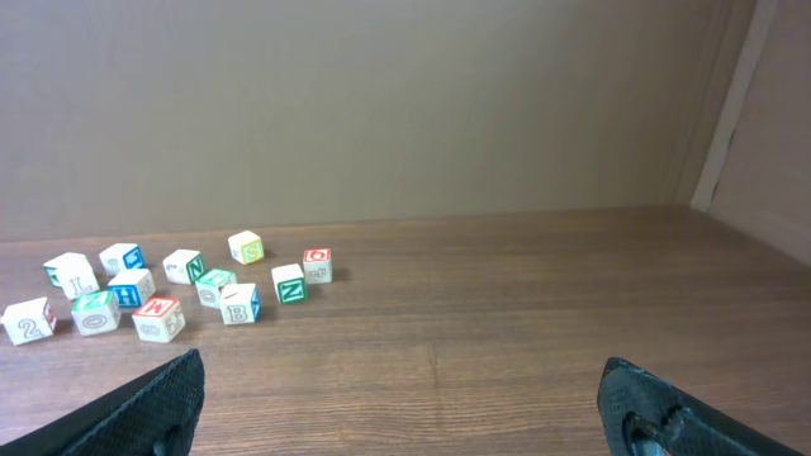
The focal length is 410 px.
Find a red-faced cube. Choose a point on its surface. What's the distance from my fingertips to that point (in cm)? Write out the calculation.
Where the fingertips would meet: pixel (400, 377), depth ≈ 9.5 cm
Red-faced cube: pixel (159, 318), depth ≈ 38.0 cm
Forward = object depth - fingertip depth = 38.0 - 9.5 = 28.5 cm
Right of the fingertips ≈ -22.6 cm
Down from the fingertips ≈ 5.1 cm
Distance = √(forward² + right² + down²) = √(28.5² + (-22.6)² + 5.1²) = 36.7 cm
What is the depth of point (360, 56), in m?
0.536
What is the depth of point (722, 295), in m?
0.441
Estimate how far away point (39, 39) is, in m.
0.494
